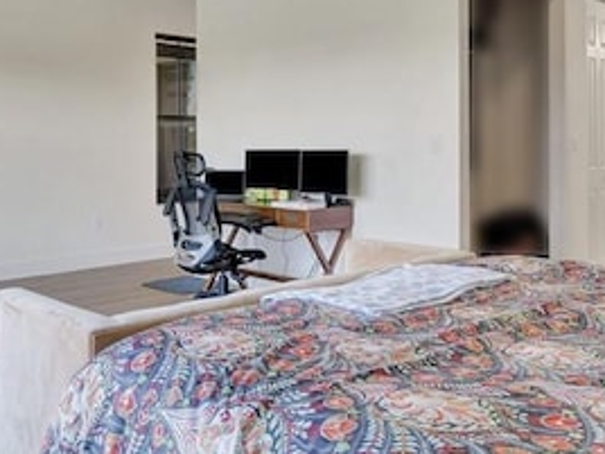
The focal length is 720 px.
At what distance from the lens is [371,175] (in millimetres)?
5116

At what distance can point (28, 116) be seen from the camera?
20.3 feet

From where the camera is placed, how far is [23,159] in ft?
20.4

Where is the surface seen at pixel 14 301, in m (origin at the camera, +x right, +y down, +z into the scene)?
(-0.83, 0.22, 1.99)

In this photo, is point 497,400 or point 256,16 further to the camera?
point 256,16

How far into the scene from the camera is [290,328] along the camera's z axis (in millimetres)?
1811

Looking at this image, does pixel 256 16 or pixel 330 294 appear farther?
pixel 256 16

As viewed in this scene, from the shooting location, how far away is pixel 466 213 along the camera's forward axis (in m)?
4.76

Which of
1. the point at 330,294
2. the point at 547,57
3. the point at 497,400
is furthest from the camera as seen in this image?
the point at 547,57

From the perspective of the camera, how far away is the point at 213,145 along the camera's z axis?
6176 millimetres

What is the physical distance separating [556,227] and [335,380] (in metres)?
5.04

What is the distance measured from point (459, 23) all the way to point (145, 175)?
3.80m

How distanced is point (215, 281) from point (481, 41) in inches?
104

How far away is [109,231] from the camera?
6.99 meters

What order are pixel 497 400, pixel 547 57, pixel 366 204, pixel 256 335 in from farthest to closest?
pixel 547 57, pixel 366 204, pixel 256 335, pixel 497 400

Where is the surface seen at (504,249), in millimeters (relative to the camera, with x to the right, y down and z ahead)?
(1437, 138, 5624)

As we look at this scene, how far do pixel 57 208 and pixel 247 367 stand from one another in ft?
18.0

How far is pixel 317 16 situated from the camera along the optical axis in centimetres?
531

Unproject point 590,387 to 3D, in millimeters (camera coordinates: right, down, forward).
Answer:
(532, 295, 1519)

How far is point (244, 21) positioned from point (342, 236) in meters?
1.95

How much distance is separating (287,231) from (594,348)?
4214 millimetres

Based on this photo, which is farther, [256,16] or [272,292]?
[256,16]

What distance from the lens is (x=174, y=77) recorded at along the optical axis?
25.0 ft
